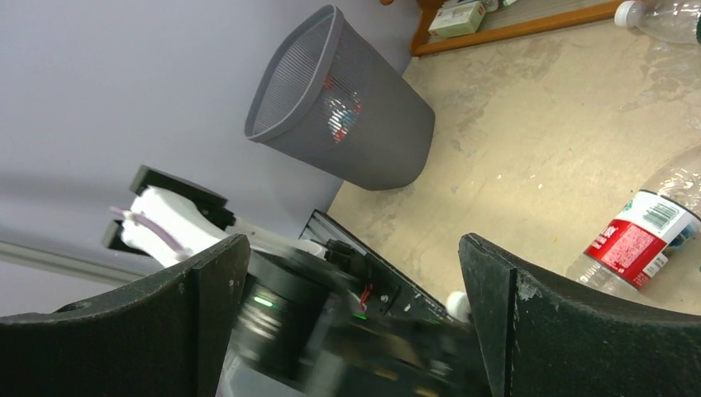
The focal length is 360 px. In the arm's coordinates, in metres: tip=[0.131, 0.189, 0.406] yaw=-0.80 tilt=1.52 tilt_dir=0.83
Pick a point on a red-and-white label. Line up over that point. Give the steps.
Red-and-white label: pixel (648, 231)
Going straight down, the gripper lands at: (630, 364)
Offset right in the picture: about 0.073 m
Offset up in the picture: about 0.107 m
Picture right, in the arm's axes = (cos(yaw), sin(yaw)) = (cos(-0.80), sin(-0.80)) = (0.697, -0.717)
Picture up, in the arm's axes = (-sin(yaw), cos(yaw)) = (0.717, 0.697)
Move = offset right * picture right + offset up * picture up = 0.073 * (0.697, -0.717) + 0.107 * (0.717, 0.697) = (0.128, 0.022) m
Goal = tip + move = (0.131, 0.189) + (0.128, 0.022) = (0.259, 0.211) m
Distance to move = sqrt(0.128^2 + 0.022^2) = 0.130 m
Lined up to begin with (within 0.02 m)? 0.130 >= 0.02, so no
